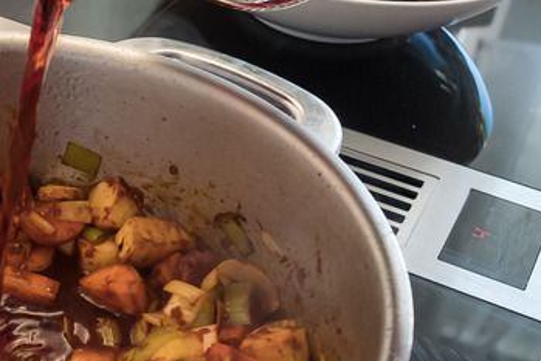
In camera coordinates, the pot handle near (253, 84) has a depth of 572 mm.
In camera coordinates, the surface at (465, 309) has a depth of 580 mm.
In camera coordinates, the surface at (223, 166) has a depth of 566 mm.
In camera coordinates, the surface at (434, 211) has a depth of 616 mm.
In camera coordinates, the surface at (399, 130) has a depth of 655 mm.
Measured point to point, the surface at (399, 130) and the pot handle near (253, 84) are 112 mm apart.
